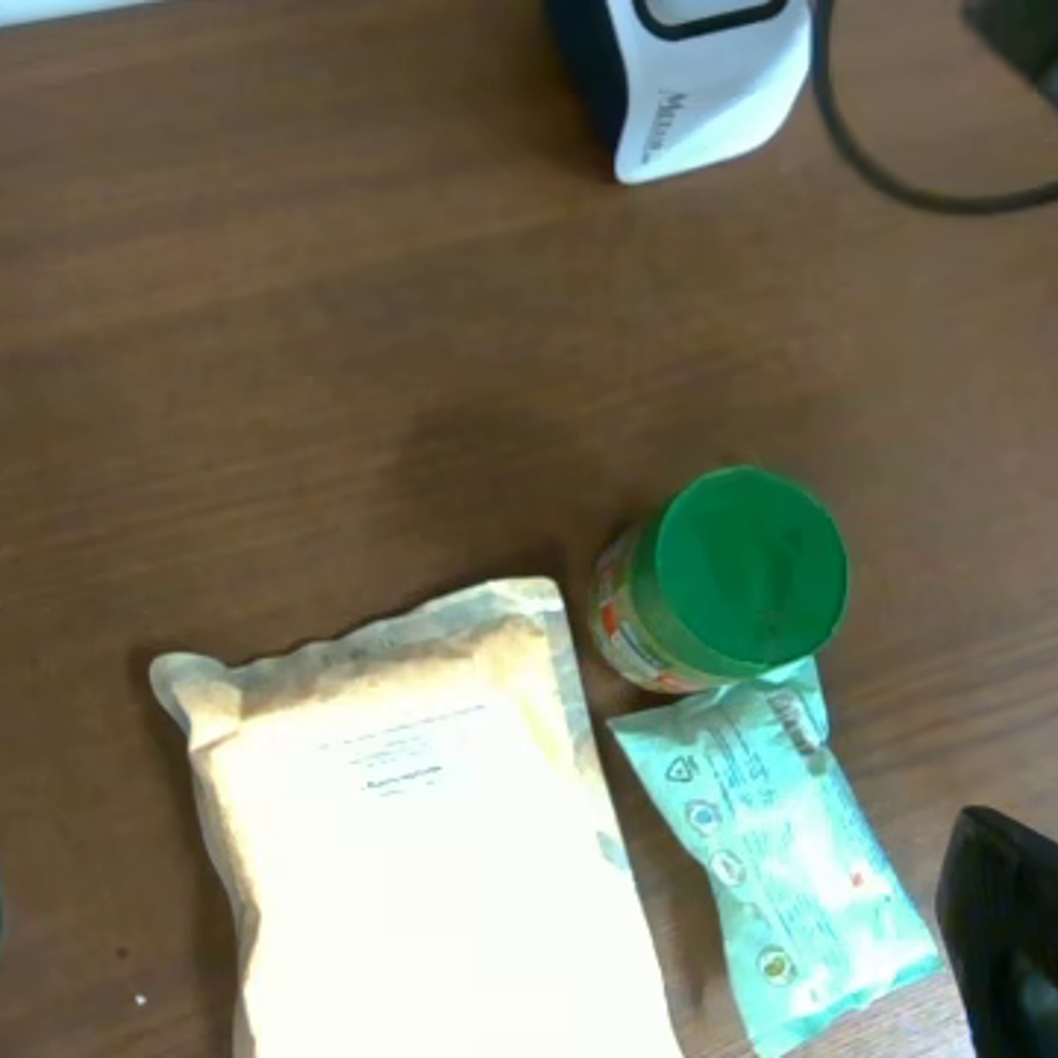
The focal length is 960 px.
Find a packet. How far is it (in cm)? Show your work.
Pixel: (404, 797)
Edge pixels: (234, 899), (612, 812)
Apparent size = sqrt((612 - 234)**2 + (899 - 812)**2) = 388 px
Actual size ~ 13.3 cm
Depth = focal length * actual size / apparent size = 960 * 13.3 / 388 = 32.9 cm
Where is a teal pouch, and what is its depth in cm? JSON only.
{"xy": [830, 941], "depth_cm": 32.1}
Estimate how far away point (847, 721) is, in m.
0.379
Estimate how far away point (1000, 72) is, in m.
0.486
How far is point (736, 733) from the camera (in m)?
0.338
